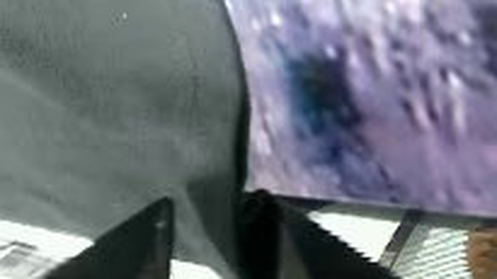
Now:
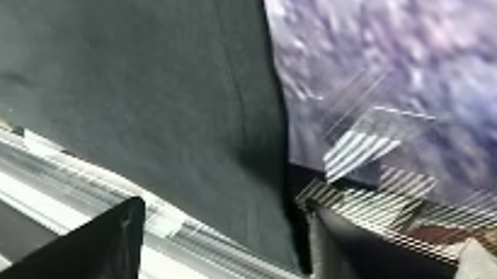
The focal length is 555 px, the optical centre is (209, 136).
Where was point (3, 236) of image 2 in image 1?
out of view
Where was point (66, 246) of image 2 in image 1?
on the gripper
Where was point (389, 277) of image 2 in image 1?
on the gripper
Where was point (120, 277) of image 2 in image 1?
on the gripper
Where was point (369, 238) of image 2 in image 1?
on the gripper
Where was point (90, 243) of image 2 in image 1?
on the gripper
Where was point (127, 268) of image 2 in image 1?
on the gripper
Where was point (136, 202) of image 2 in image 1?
on the gripper
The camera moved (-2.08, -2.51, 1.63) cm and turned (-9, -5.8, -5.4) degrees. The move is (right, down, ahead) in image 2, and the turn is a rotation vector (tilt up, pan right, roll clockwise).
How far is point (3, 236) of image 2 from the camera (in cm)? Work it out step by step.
Same point in image 1: out of view, so can't triangulate
Depth: about 42.3 cm
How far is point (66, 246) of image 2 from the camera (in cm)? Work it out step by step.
Same point in image 1: it moves with the camera, so can't triangulate
Depth: about 12.6 cm
